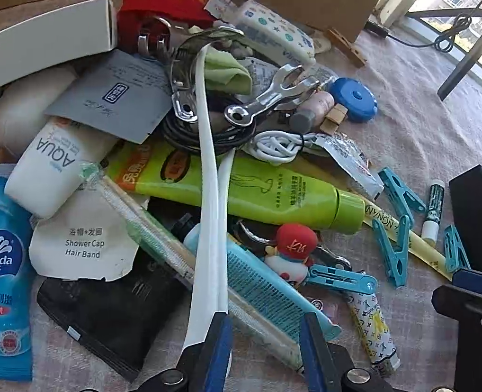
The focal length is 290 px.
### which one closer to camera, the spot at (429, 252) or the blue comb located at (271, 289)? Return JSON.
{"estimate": "blue comb located at (271, 289)"}

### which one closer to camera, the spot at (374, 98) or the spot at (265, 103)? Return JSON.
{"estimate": "spot at (265, 103)"}

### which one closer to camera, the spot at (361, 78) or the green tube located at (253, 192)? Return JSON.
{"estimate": "green tube located at (253, 192)"}

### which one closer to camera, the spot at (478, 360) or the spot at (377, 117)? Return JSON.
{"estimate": "spot at (478, 360)"}

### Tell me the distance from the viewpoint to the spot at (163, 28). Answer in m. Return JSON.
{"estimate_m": 0.182}

